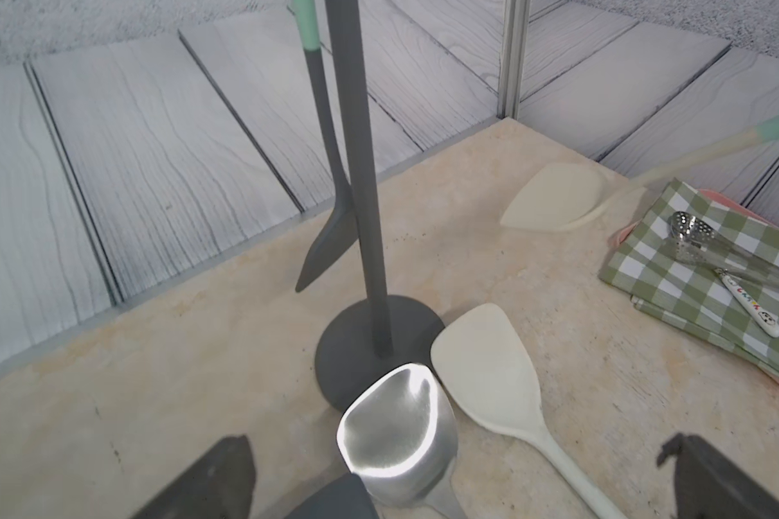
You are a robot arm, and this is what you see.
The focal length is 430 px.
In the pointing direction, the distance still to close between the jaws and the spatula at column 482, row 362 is 23.7 centimeters.
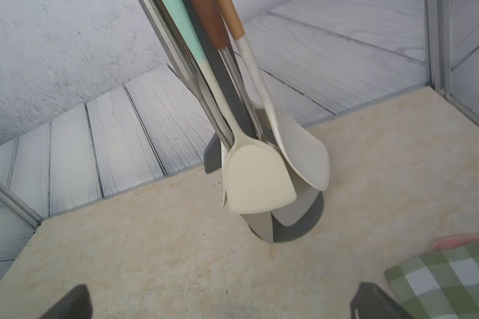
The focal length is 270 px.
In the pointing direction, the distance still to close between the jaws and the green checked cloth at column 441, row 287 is 12.4 centimeters.
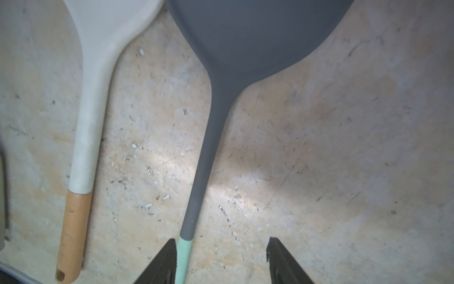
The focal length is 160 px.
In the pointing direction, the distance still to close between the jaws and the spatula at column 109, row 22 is 6.4 centimeters.
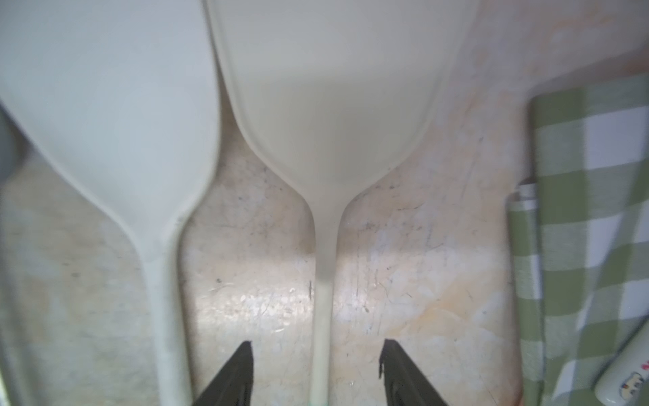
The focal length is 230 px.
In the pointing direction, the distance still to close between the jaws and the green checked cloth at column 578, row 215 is 4.6 centimeters.
